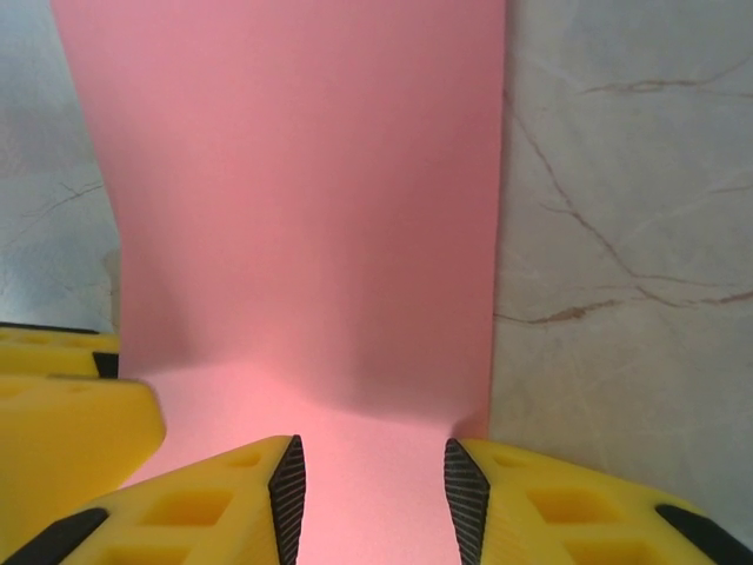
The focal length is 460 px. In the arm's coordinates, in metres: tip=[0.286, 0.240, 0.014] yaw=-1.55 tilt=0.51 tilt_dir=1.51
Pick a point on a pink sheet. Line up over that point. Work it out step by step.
Pink sheet: at (299, 152)
Where the gripper would land: (392, 438)
Gap right in the picture ≈ -0.019 m
Gap up in the picture ≈ 0.057 m
Picture right, in the arm's axes = (cos(yaw), sin(yaw)) = (cos(-1.55), sin(-1.55)) = (0.021, -1.000)
Picture up, in the arm's axes = (-sin(yaw), cos(yaw)) = (1.000, 0.021)
Move = gap right × picture right + gap up × picture up = -0.019 × (0.021, -1.000) + 0.057 × (1.000, 0.021) = (0.057, 0.020) m
Goal = tip + move = (0.286, 0.240) + (0.057, 0.020) = (0.343, 0.260) m
Length of the move = √(0.057² + 0.020²) = 0.060 m
Lined up already (within 0.02 m)? 0.060 ≥ 0.02, so no
